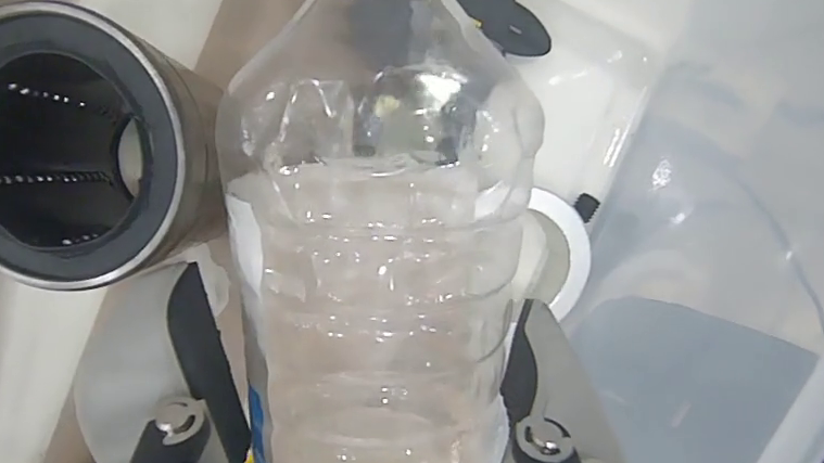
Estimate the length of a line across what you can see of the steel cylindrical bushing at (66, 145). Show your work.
True size ≈ 5.1 cm
Edges: (5, 6), (125, 278)
Size in pixels = √((125 - 5)² + (278 - 6)²) = 297 px
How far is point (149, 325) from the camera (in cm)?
10.4
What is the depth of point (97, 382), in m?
0.099
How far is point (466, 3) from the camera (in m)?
0.140
